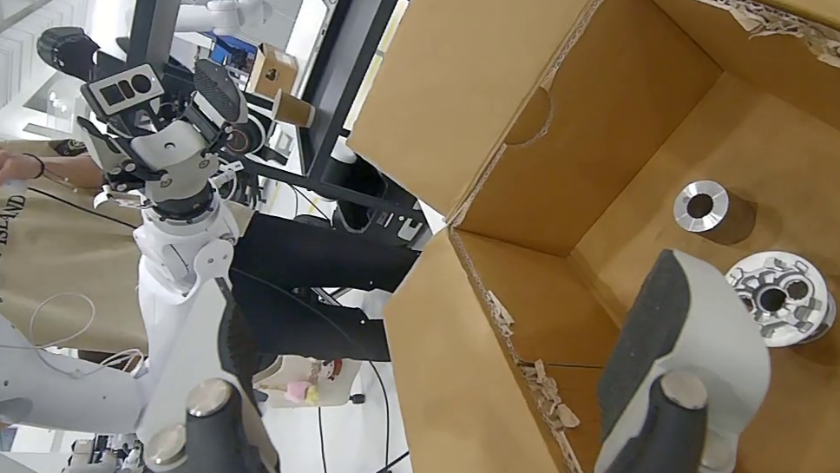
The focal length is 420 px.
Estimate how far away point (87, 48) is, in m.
1.291
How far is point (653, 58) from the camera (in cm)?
32.8
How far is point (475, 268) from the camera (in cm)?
34.5
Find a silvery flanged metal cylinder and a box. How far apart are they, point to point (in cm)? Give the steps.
Silvery flanged metal cylinder: pixel (706, 209), depth ~ 31.0 cm
Box: pixel (830, 66), depth ~ 17.7 cm
Offset across the image ~ 6.2 cm
Depth offset = 31.0 - 17.7 = 13.3 cm
Total distance = sqrt(offset across the image**2 + depth offset**2) = sqrt(6.2**2 + 13.3**2) = 14.7 cm
